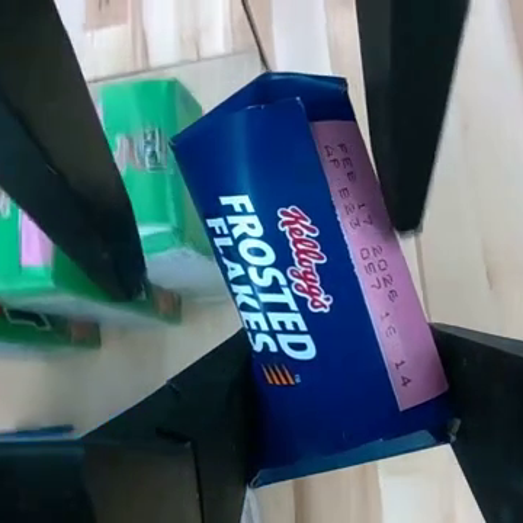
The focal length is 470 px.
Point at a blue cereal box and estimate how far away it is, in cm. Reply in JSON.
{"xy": [270, 154], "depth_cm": 8.4}
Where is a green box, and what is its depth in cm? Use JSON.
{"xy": [151, 108], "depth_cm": 18.9}
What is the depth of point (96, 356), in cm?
31.5
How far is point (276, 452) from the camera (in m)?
0.09
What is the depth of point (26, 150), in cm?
7.4
